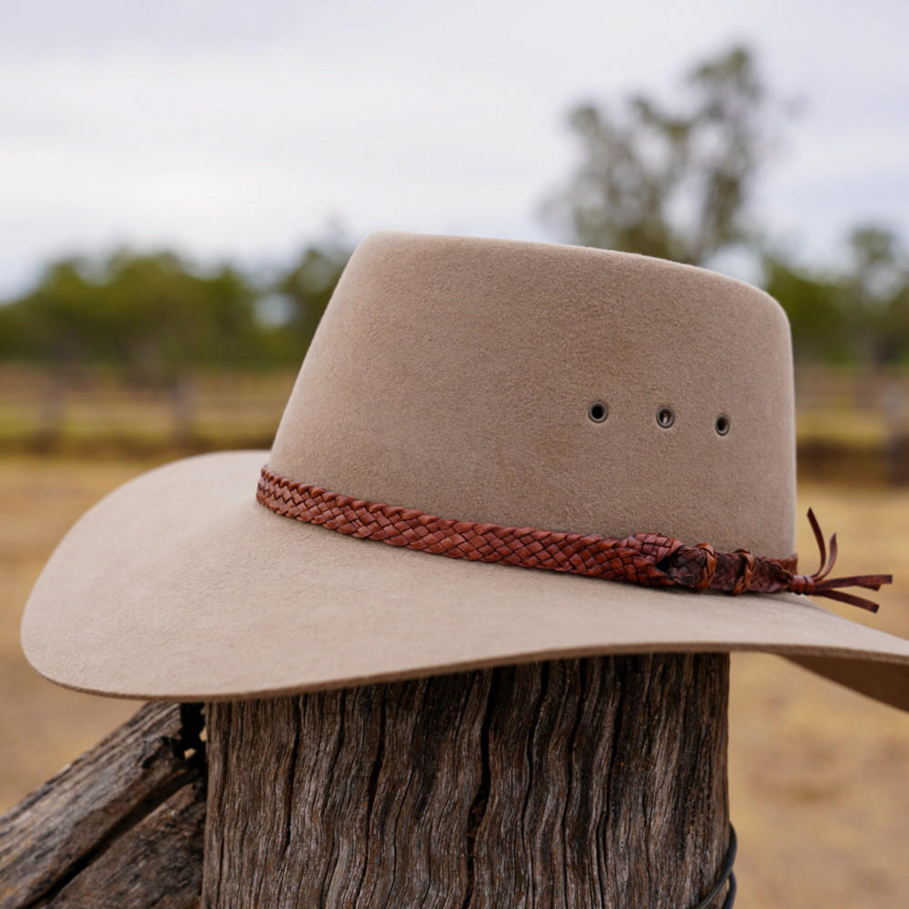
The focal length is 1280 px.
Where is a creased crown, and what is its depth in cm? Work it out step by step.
Location: (531, 383)
Endpoints: (305, 361), (792, 423)
Size in the image = √((792 - 305)² + (423 - 361)²) = 491 px
True size ≈ 18.5 cm
Depth = focal length × true size / size in the image = 1280 × 18.5 / 491 = 48.2 cm
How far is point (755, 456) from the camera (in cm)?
50.3
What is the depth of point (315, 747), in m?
0.489
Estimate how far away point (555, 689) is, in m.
0.481
